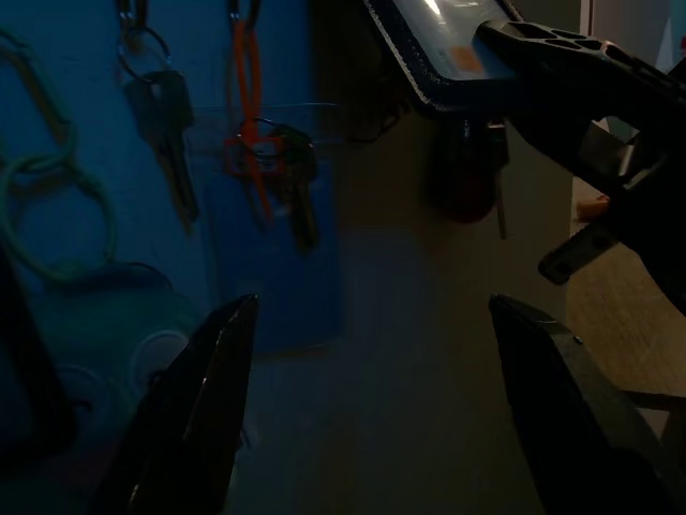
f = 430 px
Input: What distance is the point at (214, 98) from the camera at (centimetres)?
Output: 17.8
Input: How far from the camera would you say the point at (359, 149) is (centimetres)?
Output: 22.7
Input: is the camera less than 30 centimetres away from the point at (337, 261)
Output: yes
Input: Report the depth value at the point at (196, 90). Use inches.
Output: 6.8
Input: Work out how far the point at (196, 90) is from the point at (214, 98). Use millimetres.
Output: 8
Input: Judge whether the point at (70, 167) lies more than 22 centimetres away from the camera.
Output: no
